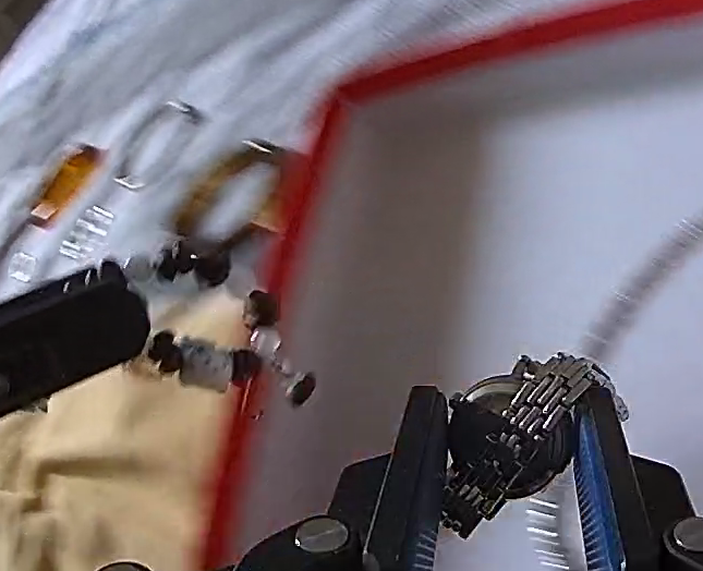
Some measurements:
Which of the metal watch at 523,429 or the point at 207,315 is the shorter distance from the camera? The metal watch at 523,429.
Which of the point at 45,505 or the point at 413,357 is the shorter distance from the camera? The point at 413,357.
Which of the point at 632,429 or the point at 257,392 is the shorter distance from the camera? The point at 632,429.
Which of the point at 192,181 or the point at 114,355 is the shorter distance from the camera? The point at 114,355.
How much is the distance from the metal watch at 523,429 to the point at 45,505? 25.8 cm.
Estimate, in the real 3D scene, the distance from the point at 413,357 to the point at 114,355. 10.6 cm.
